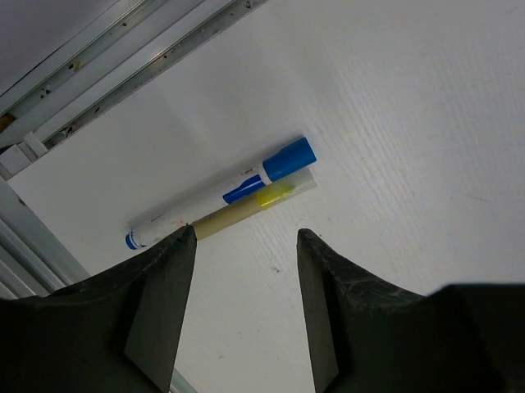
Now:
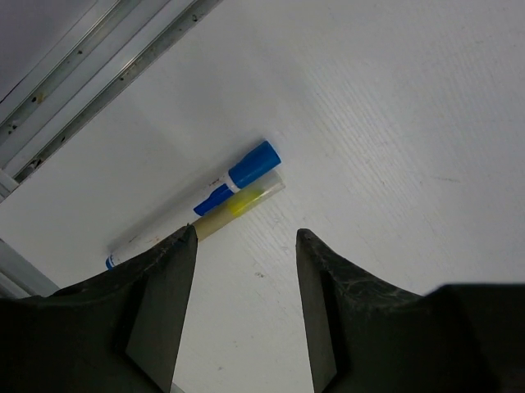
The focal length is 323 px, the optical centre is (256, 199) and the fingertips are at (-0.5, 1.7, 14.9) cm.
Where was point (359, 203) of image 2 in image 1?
[386, 211]
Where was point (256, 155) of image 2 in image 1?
[292, 150]
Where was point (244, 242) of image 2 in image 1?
[265, 236]
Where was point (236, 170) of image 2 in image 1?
[271, 162]
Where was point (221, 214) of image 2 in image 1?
[247, 205]
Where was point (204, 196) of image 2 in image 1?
[236, 184]
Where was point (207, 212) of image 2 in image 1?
[235, 201]
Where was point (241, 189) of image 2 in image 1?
[273, 182]
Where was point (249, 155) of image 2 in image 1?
[286, 149]
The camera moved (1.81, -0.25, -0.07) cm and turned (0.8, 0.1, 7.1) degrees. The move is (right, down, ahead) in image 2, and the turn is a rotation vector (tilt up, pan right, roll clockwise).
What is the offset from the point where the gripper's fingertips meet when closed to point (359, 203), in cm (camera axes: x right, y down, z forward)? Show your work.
In image 1: (386, 211)
Lens distortion: small
Corrected for the turn = (386, 211) rotated by (-0.8, -0.1, -7.1) degrees = (386, 199)
Parallax in x = 386 - 359 = 27 px
Pixels from centre = 386 - 256 = 130 px
Depth = (focal length * move right - pixels from centre * move ahead) / parallax = (323 * 1.81 - 130 * (-0.07)) / 27 = (584.63 - (-9.1)) / 27 = 593.73 / 27 = 22.0 cm
Right of the camera = (x - centre x) * depth / focal length = (359 - 256) * 22.0 / 323 = 7.0 cm
Down from the camera = (y - centre y) * depth / focal length = (203 - 199) * 22.0 / 323 = 0.3 cm
Offset = (right, down, depth) - fingertips = (7.0, 0.3, 22.0) - (-0.5, 1.7, 14.9) = (7.5, -1.4, 7.1) cm
Between the fingers? no
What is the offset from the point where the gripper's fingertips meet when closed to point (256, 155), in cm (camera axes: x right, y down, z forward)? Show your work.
In image 1: (292, 150)
Lens distortion: small
Corrected for the turn = (292, 150) rotated by (-0.8, -0.1, -7.1) degrees = (285, 151)
Parallax in x = 285 - 256 = 29 px
Pixels from centre = 285 - 256 = 29 px
Depth = (focal length * move right - pixels from centre * move ahead) / parallax = (323 * 1.81 - 29 * (-0.07)) / 29 = (584.63 - (-2.03)) / 29 = 586.66 / 29 = 20.2 cm
Right of the camera = (x - centre x) * depth / focal length = (256 - 256) * 20.2 / 323 = 0.0 cm
Down from the camera = (y - centre y) * depth / focal length = (155 - 199) * 20.2 / 323 = -2.8 cm
Offset = (right, down, depth) - fingertips = (0.0, -2.8, 20.2) - (-0.5, 1.7, 14.9) = (0.5, -4.5, 5.3) cm
Between the fingers? no
